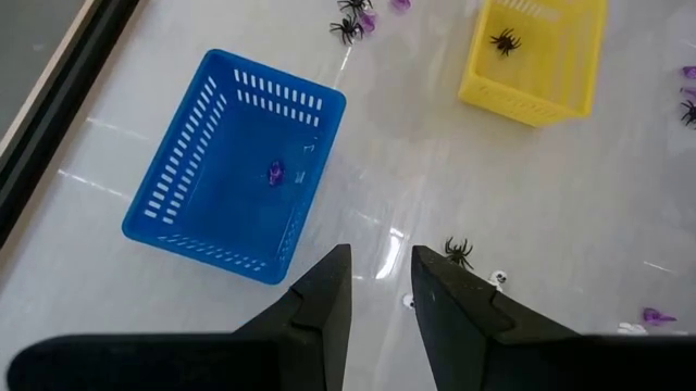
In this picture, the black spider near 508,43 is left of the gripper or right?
Confirmed: right.
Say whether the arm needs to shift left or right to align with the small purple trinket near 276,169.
Left, I think.
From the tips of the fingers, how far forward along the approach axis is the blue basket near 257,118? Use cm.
Looks like 22.6 cm.
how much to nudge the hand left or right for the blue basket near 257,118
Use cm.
Something like 9.6 cm to the left.
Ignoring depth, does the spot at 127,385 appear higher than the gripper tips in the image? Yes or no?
No.
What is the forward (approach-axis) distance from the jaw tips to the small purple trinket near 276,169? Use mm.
Around 203 mm forward.
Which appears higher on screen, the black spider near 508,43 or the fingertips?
The black spider near 508,43 is higher in the camera image.
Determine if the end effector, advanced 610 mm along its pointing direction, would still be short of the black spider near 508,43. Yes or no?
No
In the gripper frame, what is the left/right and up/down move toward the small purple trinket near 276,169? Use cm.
Shift 7.6 cm to the left and 2.6 cm down.
